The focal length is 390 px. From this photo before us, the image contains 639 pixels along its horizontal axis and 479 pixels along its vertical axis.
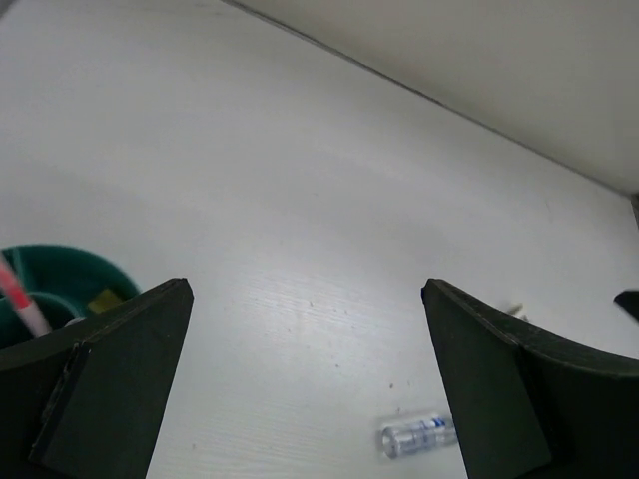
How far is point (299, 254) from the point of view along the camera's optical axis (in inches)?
18.26

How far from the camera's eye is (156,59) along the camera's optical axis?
49.1cm

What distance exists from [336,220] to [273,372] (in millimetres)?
205

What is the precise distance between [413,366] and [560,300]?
0.308 meters

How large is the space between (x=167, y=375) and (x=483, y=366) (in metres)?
0.097

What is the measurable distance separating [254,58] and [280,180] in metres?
0.202

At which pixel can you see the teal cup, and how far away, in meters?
(70, 274), 0.313 meters

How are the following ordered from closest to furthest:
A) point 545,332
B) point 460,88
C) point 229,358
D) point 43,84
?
point 545,332
point 229,358
point 43,84
point 460,88

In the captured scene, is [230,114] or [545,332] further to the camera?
[230,114]

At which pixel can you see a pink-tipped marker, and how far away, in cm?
(22, 307), 23.7 cm

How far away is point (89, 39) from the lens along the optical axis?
1.527 ft

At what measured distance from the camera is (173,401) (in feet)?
1.168

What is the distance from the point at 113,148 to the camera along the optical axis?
425 mm

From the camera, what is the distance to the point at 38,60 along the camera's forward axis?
16.95 inches

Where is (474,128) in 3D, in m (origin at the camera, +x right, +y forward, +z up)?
(0.275, 0.700, 0.211)

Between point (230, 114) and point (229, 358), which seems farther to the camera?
point (230, 114)

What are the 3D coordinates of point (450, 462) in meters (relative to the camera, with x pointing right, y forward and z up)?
(0.145, 0.438, -0.246)

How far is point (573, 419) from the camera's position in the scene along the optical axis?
0.063 metres

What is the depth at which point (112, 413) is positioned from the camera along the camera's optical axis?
0.311 ft
